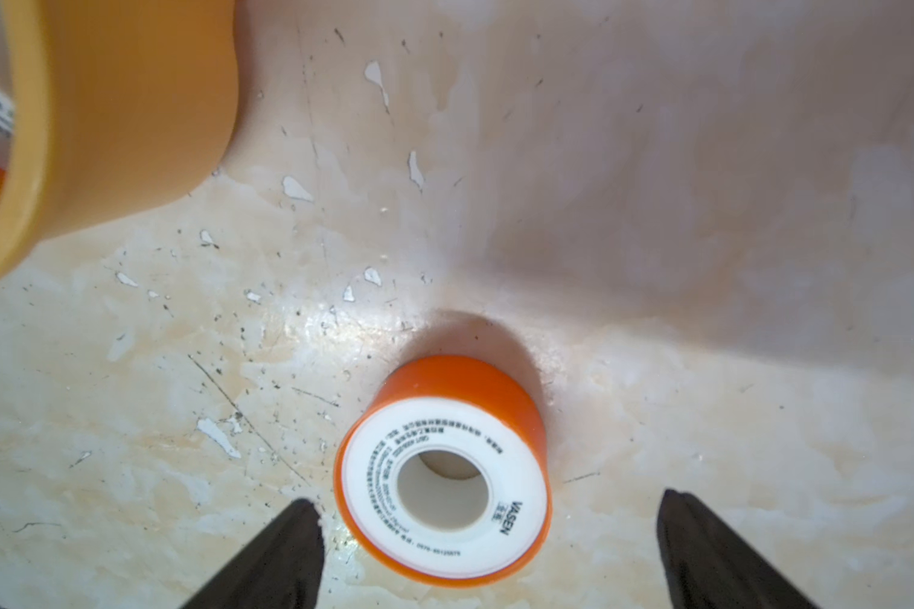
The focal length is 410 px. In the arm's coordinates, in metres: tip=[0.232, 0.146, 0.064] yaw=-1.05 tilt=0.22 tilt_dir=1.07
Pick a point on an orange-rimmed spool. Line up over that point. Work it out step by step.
Orange-rimmed spool: pixel (447, 434)
Where the gripper would land: (508, 434)
Error right in the image ≈ -0.020 m
Error up in the image ≈ -0.002 m
Image right, in the arm's axes = (cos(yaw), sin(yaw)) = (cos(-1.05), sin(-1.05)) = (0.498, -0.867)
Image up, in the arm's axes = (-sin(yaw), cos(yaw)) = (0.867, 0.498)
Move = error right · image right + error up · image up = -0.020 · (0.498, -0.867) + (-0.002) · (0.867, 0.498) = (-0.012, 0.016) m
Target = tip + move = (0.232, 0.146) + (-0.012, 0.016) = (0.220, 0.162) m
Length of the move = √((-0.012)² + 0.016²) = 0.02000 m
Lined up to begin with (within 0.02 m)? 0.02000 ≥ 0.02, so no
